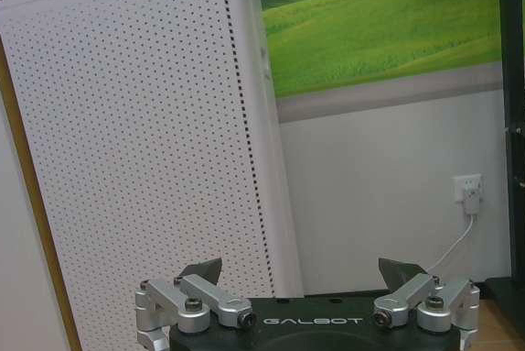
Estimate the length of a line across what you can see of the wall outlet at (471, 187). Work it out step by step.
Physical size ≈ 8.5 cm
Edge pixels: (454, 189), (482, 186)
Size in pixels = √((482 − 454)² + (189 − 186)²) = 28 px
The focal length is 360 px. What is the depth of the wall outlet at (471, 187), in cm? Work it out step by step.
Distance = focal length × physical size / size in pixels = 360 × 8.5 / 28 = 109.3 cm
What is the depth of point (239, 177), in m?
0.764
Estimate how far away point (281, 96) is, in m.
1.194
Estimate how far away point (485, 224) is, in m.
1.184
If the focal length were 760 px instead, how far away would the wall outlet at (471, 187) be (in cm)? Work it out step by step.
Distance = focal length × physical size / size in pixels = 760 × 8.5 / 28 = 230.7 cm
